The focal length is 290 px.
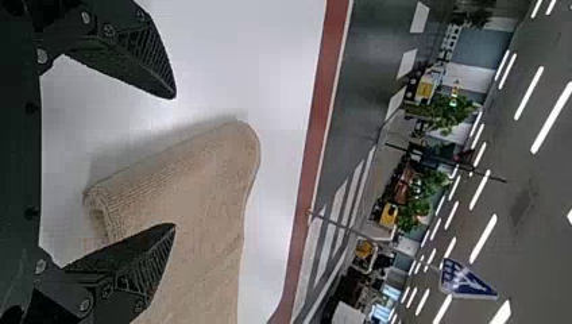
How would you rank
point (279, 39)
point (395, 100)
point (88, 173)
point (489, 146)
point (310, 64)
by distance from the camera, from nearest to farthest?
point (88, 173)
point (279, 39)
point (310, 64)
point (395, 100)
point (489, 146)

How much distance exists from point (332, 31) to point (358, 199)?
4511mm

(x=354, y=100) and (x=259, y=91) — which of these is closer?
(x=259, y=91)

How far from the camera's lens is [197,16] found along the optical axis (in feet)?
0.859

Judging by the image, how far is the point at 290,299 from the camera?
4.270 m

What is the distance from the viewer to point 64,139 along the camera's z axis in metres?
0.199

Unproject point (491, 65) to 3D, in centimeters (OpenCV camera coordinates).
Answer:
(854.5, -396.5, 1202.4)

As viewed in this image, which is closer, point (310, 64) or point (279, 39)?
point (279, 39)

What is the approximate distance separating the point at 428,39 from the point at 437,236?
274.93 inches

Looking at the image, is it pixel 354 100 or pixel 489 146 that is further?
pixel 489 146

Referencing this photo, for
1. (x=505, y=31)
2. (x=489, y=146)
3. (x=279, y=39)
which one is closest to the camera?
(x=279, y=39)

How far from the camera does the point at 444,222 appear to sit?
10.917 meters

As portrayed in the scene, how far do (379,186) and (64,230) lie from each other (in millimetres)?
9651

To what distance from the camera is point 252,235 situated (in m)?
0.478

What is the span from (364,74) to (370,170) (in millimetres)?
3216

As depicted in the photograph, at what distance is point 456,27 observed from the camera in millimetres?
12289

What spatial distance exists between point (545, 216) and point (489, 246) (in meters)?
1.927

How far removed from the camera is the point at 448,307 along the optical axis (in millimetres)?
6387

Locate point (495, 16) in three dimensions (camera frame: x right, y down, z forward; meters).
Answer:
(8.508, -5.845, 11.737)

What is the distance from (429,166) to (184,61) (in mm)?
13570

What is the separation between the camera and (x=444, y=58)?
502.16 inches

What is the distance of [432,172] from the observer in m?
12.228

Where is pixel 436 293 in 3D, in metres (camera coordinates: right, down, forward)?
(4.035, 3.569, 7.781)
